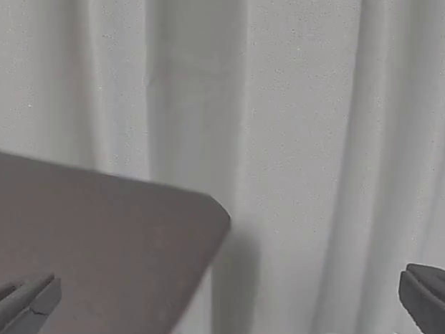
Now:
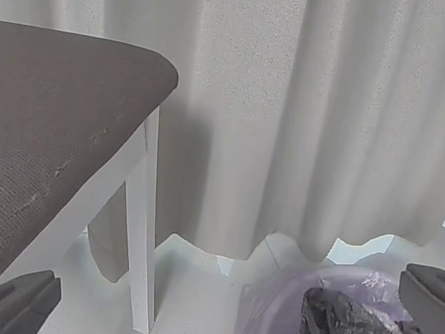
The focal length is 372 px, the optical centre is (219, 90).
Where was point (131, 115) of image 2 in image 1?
[191, 280]
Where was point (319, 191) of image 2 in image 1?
[372, 290]
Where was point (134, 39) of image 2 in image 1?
[182, 180]
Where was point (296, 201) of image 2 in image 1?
[349, 301]
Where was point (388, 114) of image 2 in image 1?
[436, 206]
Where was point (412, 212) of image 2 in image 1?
out of view
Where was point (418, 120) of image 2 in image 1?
out of view
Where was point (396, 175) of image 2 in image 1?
out of view
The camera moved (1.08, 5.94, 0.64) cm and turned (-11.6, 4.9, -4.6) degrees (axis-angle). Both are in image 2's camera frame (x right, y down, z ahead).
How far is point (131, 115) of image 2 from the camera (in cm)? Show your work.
Match in image 1: (191, 280)
Lens distortion: too large to triangulate
Estimated depth ≈ 24.3 cm
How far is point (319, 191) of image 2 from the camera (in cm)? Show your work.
Match in image 1: (372, 290)
Lens distortion: too large to triangulate
Estimated depth ≈ 62.5 cm
